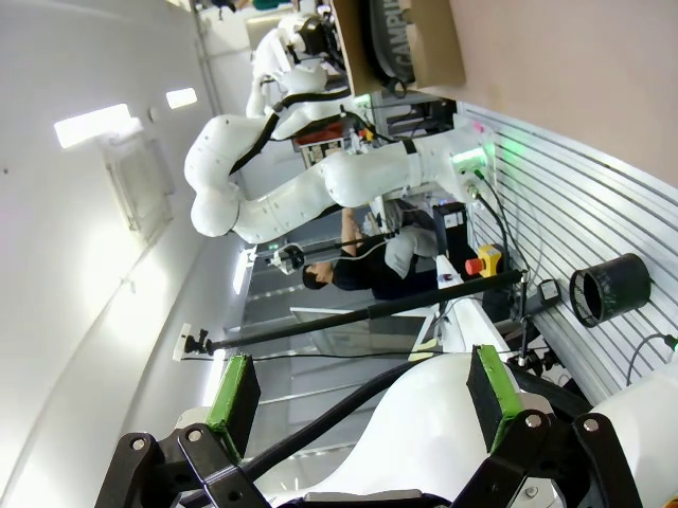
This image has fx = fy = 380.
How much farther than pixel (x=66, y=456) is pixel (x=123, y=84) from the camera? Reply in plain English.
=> Close to 4 feet.
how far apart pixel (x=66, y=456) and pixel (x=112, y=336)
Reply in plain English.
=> It's about 3 feet.
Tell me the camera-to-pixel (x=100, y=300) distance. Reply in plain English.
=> 7 feet, roughly.
